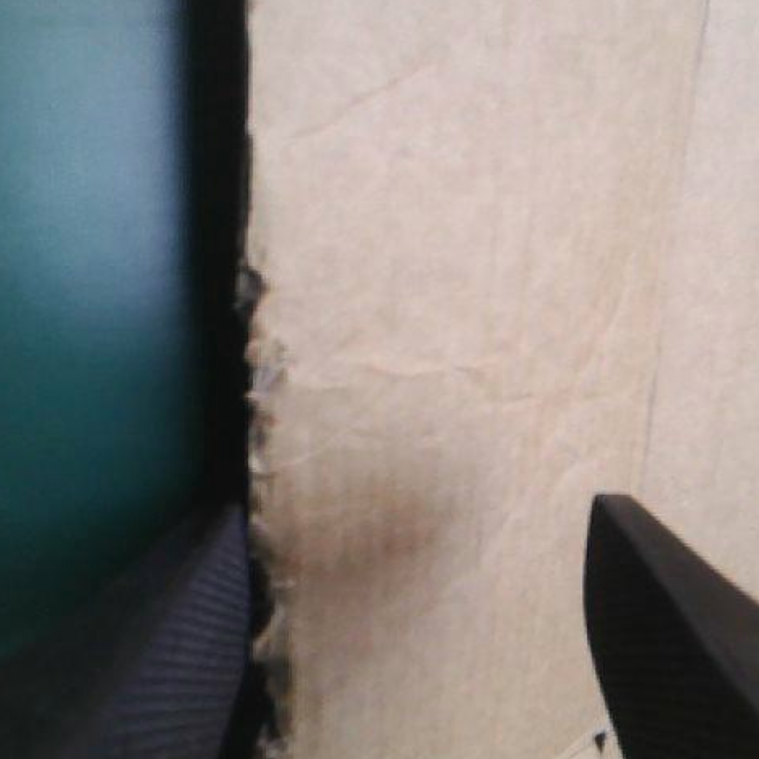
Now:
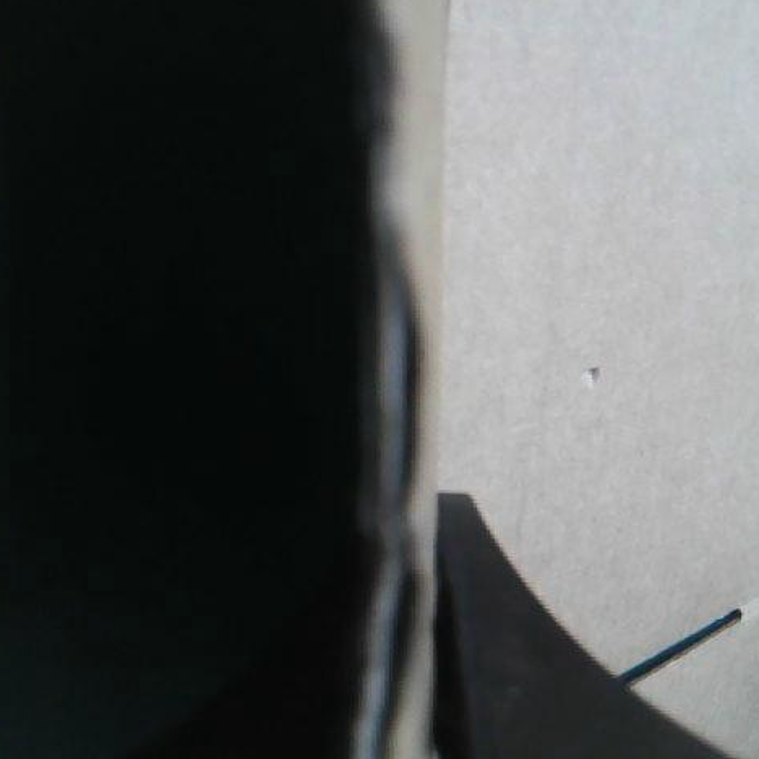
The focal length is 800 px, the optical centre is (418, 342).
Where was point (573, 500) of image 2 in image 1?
[756, 458]
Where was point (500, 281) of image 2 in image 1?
[720, 247]
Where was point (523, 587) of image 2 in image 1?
on the gripper
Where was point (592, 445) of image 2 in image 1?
out of view
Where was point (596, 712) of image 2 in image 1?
on the gripper
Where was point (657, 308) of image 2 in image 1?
out of view
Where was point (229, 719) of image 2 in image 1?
on the gripper
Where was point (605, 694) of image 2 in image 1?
on the gripper
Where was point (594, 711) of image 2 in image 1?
on the gripper
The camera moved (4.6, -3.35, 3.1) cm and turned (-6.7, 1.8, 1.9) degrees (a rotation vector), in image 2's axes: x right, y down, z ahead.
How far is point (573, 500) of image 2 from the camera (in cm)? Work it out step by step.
Same point in image 1: (756, 458)
Lens distortion: small
With the camera's turn undone = (756, 458) rotated by (6.7, -1.8, -1.9) degrees = (726, 352)
Disparity in x = 726 - 573 = 153 px
Pixels from centre = 726 - 418 = 308 px
Depth = (focal length * move right - pixels from centre * move ahead) / disparity = (800 * 4.6 - 308 * 3.1) / 153 = (3680 - 954.8) / 153 = 2725.2 / 153 = 17.8 cm
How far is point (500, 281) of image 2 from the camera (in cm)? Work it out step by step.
Same point in image 1: (720, 247)
Lens distortion: small
With the camera's turn undone = (720, 247) rotated by (6.7, -1.8, -1.9) degrees = (693, 142)
Disparity in x = 693 - 500 = 193 px
Pixels from centre = 693 - 418 = 275 px
Depth = (focal length * move right - pixels from centre * move ahead) / disparity = (800 * 4.6 - 275 * 3.1) / 193 = (3680 - 852.5) / 193 = 2827.5 / 193 = 14.7 cm
